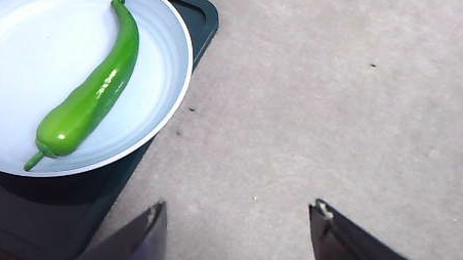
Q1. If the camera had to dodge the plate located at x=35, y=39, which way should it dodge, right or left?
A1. Right.

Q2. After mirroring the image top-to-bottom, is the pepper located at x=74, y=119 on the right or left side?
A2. Left.

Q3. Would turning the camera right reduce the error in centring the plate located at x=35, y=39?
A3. No.

